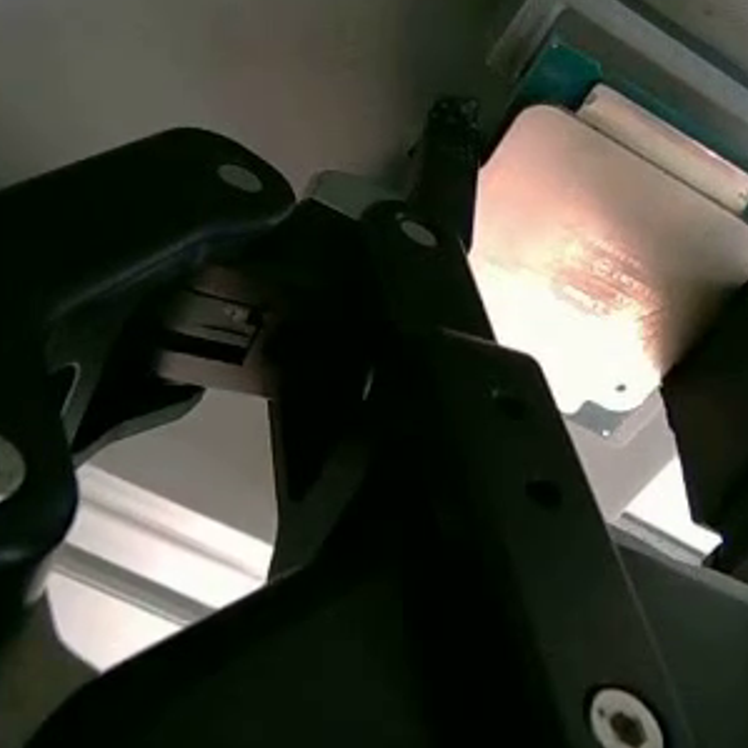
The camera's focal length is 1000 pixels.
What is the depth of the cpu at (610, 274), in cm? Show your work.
True size ≈ 4.1 cm
Opposite edges: (486, 162), (686, 343)
Size in pixels = √((686 - 486)² + (343 - 162)²) = 270 px
Distance from the camera = focal length × true size / size in pixels = 1000 × 4.1 / 270 = 15.2 cm
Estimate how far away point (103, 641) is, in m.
0.238
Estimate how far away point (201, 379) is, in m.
0.105
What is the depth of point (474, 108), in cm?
14.2
